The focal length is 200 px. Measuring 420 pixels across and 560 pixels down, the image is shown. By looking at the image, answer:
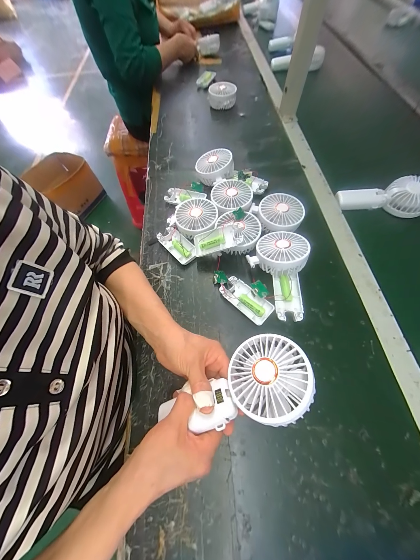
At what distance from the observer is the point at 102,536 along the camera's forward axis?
0.17m

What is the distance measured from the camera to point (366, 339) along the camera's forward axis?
0.31 m

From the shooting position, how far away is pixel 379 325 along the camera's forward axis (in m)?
0.32

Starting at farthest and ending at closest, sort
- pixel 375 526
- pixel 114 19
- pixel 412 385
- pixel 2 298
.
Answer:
pixel 114 19 → pixel 412 385 → pixel 375 526 → pixel 2 298

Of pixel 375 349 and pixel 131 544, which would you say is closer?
pixel 131 544

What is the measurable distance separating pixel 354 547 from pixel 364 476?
6.9 centimetres

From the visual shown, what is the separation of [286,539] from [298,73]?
879 millimetres

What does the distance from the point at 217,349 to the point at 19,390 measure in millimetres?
184

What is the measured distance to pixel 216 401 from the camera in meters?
0.21

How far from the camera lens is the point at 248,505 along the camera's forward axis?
0.787ft

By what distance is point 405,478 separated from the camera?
0.801ft

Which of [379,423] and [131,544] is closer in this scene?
[131,544]

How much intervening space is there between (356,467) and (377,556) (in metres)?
0.07

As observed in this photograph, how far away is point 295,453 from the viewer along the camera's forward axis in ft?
0.85

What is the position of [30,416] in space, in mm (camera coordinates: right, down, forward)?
(-141, 107, 154)

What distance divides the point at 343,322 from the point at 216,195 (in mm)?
336

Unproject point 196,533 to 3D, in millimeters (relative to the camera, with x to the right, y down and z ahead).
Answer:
(-16, 301, 233)

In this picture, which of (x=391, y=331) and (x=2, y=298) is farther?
(x=391, y=331)

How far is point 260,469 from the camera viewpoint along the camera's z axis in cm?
25.3

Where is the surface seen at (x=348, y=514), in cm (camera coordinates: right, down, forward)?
(16.4, 27.8, 23.2)

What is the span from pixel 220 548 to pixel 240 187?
54.9 centimetres

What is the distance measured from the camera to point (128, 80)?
670mm

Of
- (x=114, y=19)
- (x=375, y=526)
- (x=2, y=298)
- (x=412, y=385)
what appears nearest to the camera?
(x=2, y=298)
